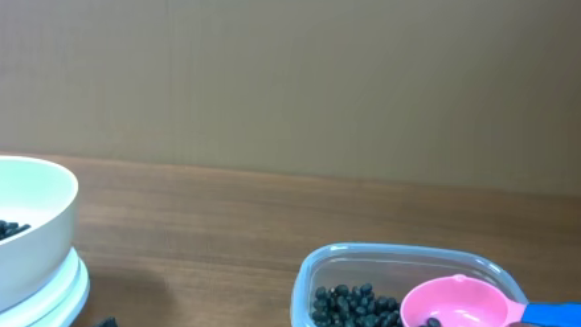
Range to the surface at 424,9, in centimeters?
54.1
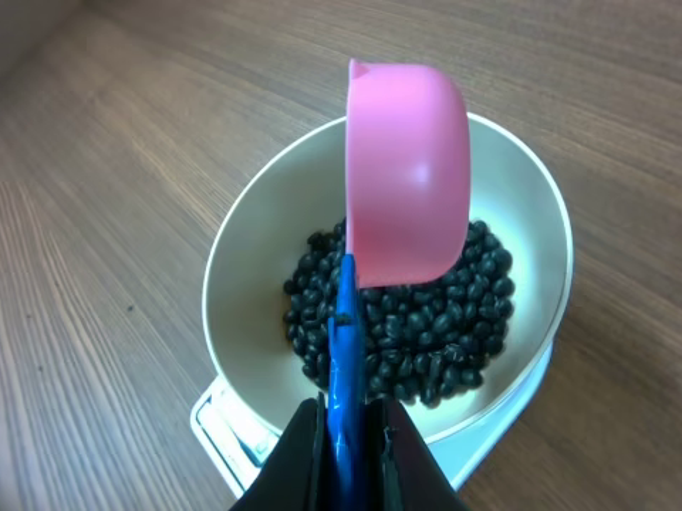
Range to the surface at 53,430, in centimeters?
36.2
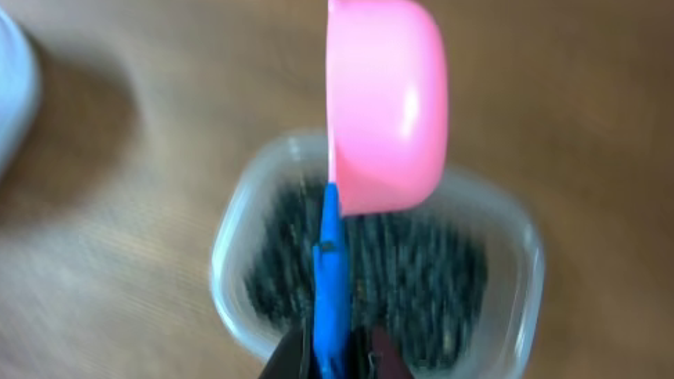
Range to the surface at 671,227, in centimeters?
30.9
